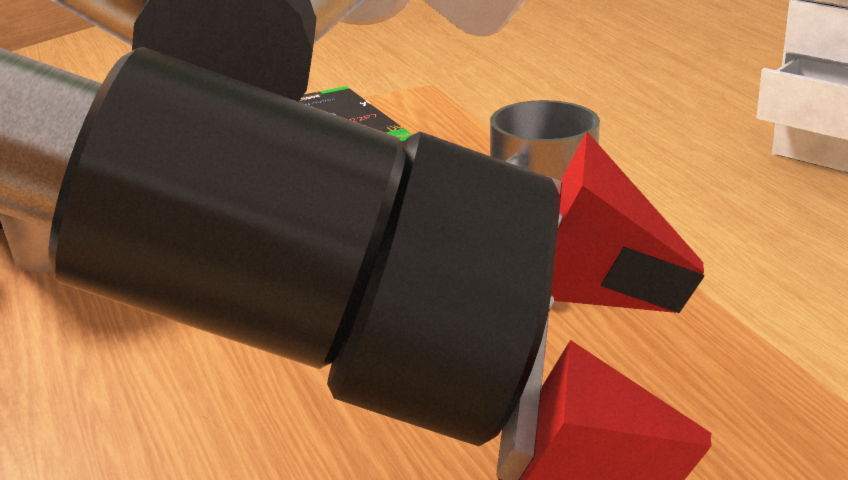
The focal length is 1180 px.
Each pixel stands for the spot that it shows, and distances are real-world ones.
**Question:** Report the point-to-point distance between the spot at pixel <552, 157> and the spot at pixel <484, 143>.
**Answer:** 0.191m

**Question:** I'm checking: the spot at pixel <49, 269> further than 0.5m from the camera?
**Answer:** Yes

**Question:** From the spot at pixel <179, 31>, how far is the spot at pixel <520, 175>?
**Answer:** 0.115m

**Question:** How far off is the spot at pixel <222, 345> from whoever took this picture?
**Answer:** 0.657m

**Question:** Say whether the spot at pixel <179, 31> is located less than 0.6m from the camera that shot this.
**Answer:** Yes

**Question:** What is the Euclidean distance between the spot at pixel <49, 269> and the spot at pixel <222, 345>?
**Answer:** 0.151m

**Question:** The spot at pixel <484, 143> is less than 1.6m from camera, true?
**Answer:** Yes

